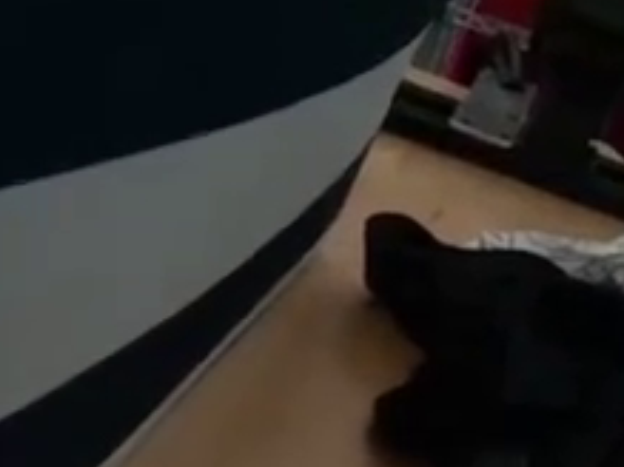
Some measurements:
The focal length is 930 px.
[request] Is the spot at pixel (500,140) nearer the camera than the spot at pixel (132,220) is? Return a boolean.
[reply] False
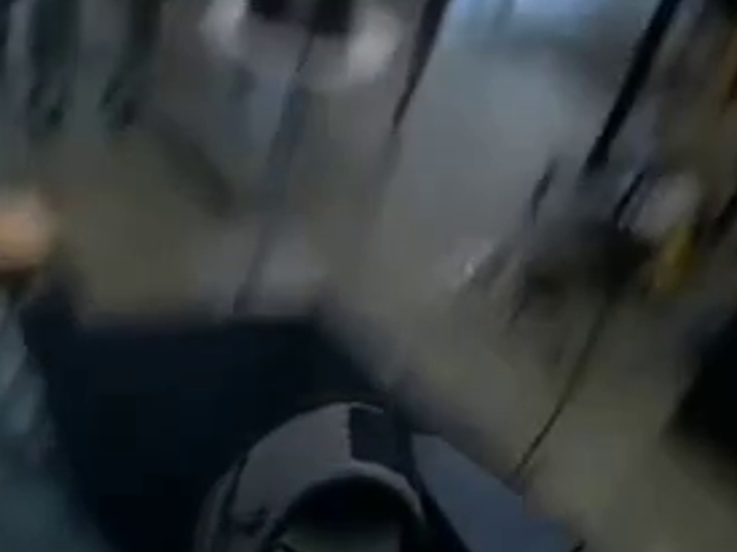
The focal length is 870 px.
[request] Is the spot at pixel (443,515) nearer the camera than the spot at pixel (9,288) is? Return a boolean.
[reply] True
